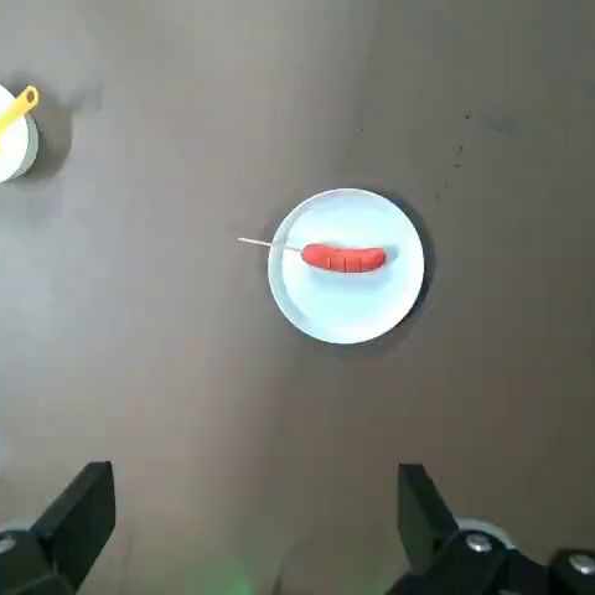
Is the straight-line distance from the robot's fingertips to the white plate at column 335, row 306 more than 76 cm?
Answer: no
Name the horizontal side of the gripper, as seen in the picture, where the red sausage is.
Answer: right
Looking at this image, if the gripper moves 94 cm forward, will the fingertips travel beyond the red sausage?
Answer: yes
